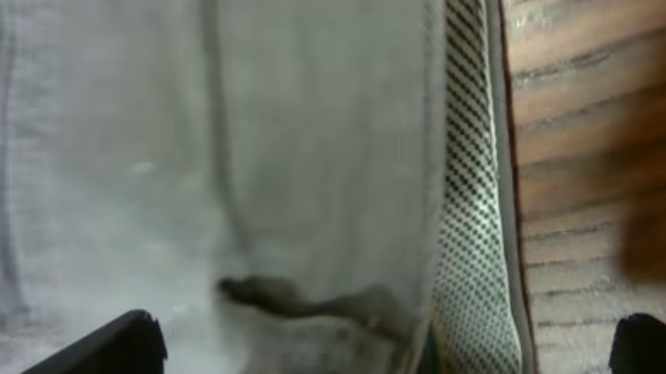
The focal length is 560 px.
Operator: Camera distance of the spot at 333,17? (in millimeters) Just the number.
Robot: 111
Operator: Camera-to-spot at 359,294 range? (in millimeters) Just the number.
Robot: 129
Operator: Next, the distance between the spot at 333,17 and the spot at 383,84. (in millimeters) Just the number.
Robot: 17
